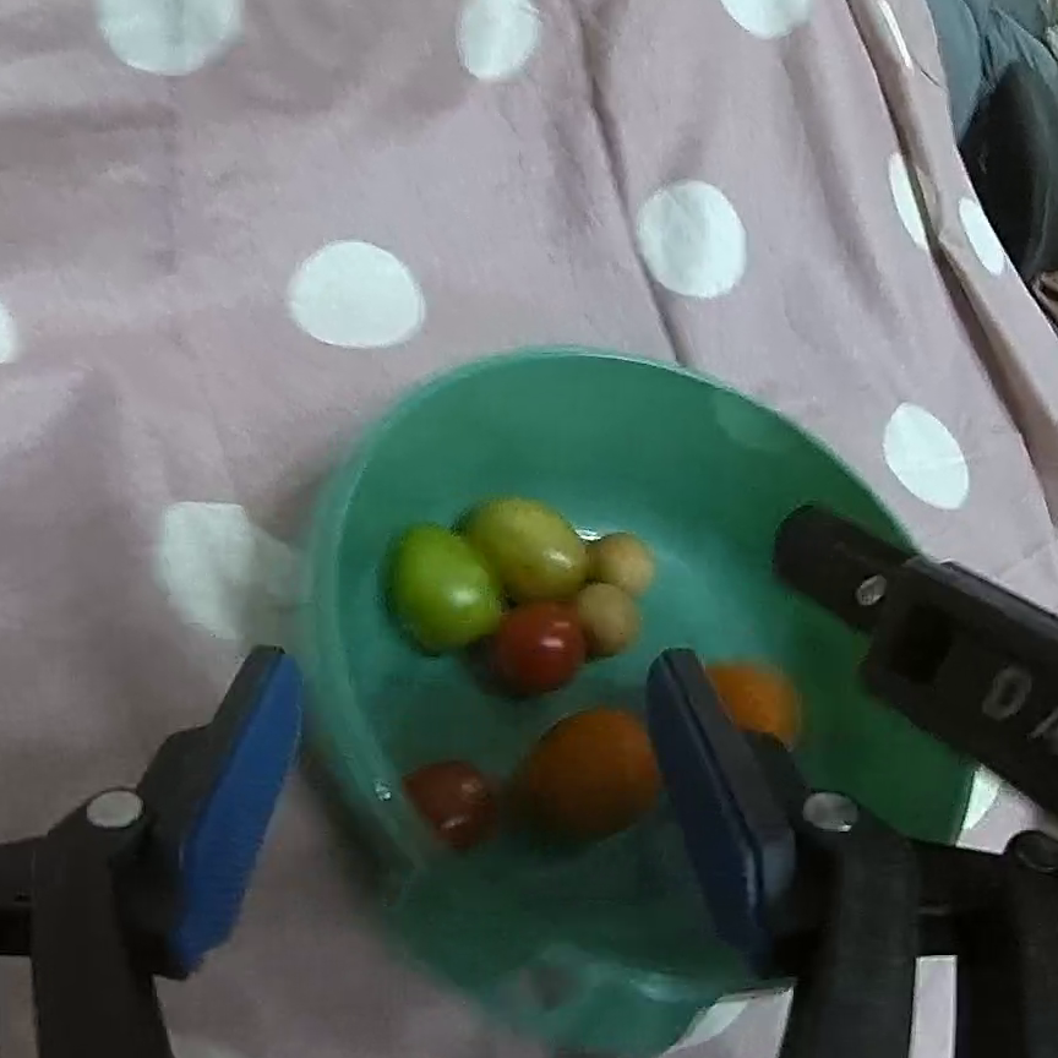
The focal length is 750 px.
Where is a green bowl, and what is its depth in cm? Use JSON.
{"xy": [619, 467], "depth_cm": 28.2}
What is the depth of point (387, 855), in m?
0.136
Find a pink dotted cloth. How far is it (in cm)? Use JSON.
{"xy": [27, 102], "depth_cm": 24.4}
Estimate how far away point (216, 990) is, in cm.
15.2
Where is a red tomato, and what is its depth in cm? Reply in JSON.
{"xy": [538, 644], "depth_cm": 23.2}
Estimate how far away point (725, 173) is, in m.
0.406
